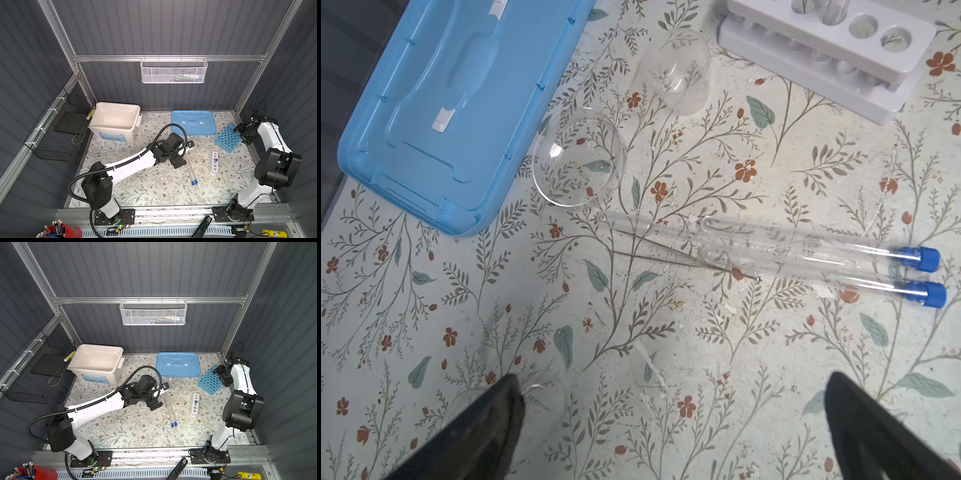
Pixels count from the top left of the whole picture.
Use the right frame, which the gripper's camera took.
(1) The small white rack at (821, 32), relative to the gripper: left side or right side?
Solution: For the small white rack at (821, 32), it's right.
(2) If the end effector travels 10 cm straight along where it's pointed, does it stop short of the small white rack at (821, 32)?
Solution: Yep.
